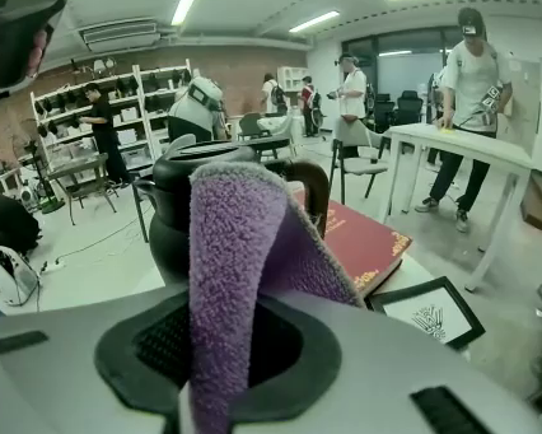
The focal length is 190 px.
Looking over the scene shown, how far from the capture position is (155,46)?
2.48 m

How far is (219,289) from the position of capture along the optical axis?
0.07 m

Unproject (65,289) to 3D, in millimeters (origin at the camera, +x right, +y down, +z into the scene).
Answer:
(-1420, 609, 875)

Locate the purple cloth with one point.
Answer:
(228,288)

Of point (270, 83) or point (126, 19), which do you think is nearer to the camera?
point (126, 19)

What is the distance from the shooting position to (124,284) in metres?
1.02

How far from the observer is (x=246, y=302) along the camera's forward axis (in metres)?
0.08

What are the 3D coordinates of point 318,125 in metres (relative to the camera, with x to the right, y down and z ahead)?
(1.281, -2.259, 4.570)

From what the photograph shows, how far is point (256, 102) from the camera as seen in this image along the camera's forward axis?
14.640ft

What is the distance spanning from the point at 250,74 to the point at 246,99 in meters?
0.68

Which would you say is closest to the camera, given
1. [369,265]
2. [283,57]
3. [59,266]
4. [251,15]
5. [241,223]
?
[241,223]

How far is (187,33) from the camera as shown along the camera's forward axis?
2721 mm

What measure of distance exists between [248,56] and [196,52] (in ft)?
4.43

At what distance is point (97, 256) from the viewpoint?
1197 mm

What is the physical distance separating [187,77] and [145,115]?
3.750 ft

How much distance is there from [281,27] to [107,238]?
5472 mm

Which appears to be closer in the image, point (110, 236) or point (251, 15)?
point (110, 236)

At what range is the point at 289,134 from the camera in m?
1.89
